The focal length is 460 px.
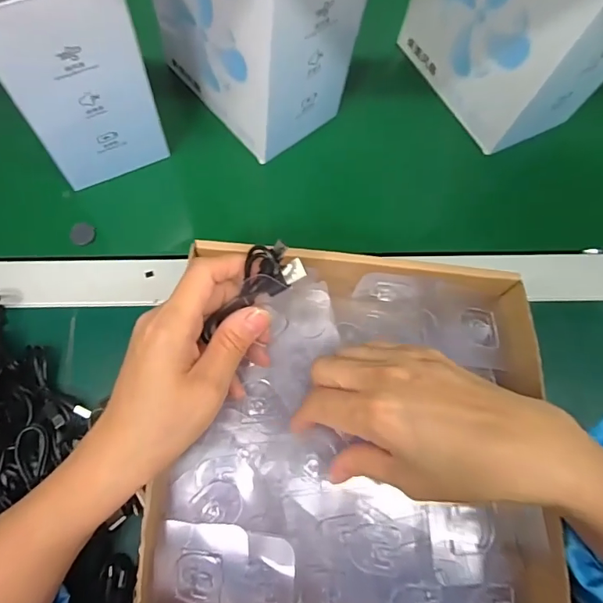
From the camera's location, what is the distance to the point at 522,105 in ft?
1.281

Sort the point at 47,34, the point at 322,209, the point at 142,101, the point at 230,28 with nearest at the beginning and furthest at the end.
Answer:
the point at 47,34 < the point at 230,28 < the point at 142,101 < the point at 322,209

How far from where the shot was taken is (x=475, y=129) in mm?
448

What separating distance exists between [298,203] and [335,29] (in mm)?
415

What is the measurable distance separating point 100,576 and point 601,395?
20.54 inches

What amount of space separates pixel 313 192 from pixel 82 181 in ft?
1.402

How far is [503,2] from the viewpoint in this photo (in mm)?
355

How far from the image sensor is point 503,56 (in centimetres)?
38.0

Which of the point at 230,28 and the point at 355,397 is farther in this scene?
the point at 230,28

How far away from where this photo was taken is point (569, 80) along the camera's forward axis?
38.2 cm

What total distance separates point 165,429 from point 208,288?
75 millimetres

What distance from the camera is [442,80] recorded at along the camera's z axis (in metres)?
0.450

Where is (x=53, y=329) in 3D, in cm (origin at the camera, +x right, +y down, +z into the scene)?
(-20.4, 2.1, 35.5)

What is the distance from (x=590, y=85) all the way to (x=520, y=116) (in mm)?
61

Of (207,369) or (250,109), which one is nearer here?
(207,369)

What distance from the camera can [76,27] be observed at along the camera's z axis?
0.852 ft

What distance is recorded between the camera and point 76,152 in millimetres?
353

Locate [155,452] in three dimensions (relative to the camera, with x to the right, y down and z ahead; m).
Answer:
(-0.077, 0.076, 0.235)

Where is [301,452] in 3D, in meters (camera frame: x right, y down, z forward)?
(-0.003, 0.099, 0.317)

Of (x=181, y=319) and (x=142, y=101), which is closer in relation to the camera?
(x=181, y=319)

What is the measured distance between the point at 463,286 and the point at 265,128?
0.659 ft

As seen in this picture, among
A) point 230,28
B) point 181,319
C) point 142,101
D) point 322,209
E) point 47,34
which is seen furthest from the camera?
point 322,209

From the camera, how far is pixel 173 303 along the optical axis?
0.233 meters
